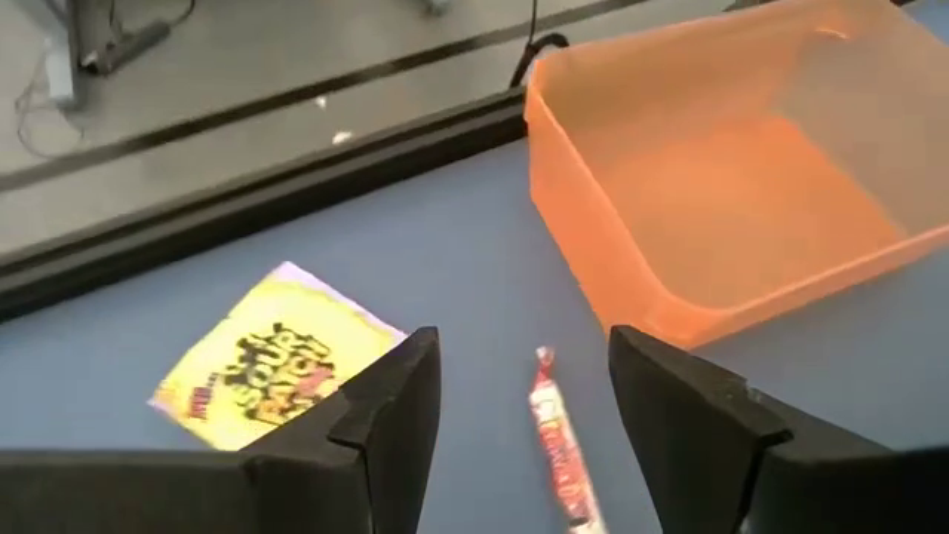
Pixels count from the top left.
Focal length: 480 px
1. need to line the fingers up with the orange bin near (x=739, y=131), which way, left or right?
Right
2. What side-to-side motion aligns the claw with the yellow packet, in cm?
Left: 8.1cm
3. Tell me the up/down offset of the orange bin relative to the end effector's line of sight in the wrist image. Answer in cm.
Up: 3.8cm
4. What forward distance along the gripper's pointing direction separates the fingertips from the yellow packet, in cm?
About 7.1cm
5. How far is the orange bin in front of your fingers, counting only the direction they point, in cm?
About 17.6cm
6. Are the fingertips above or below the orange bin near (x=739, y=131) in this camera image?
Below
